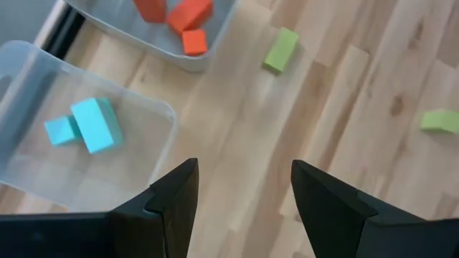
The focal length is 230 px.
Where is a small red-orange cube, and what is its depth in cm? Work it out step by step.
Pixel: (193, 36)
Opposite edges: (182, 44), (205, 41)
Apparent span = √((205 − 182)² + (44 − 41)²) = 23 px
Real span ≈ 3.0 cm
Depth = focal length × real span / apparent span = 230 × 3.0 / 23 = 30.0 cm
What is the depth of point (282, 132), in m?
0.335
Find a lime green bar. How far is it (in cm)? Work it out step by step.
Pixel: (280, 54)
Opposite edges: (272, 69), (291, 31)
Apparent span = √((291 − 272)² + (69 − 31)²) = 42 px
Real span ≈ 6.1 cm
Depth = focal length × real span / apparent span = 230 × 6.1 / 42 = 33.4 cm
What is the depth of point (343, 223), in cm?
6.7
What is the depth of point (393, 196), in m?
0.347
